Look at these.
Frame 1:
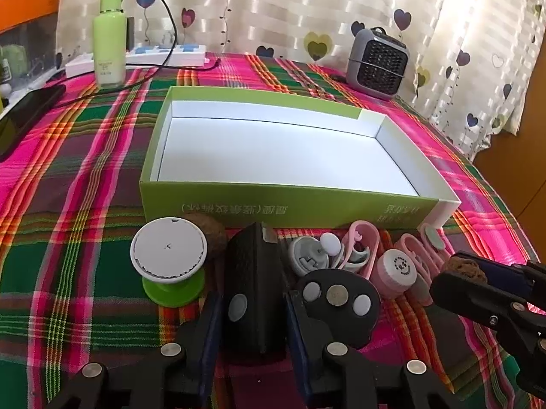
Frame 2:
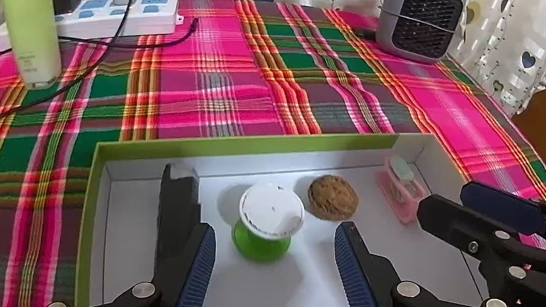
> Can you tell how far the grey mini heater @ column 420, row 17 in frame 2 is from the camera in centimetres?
34.4
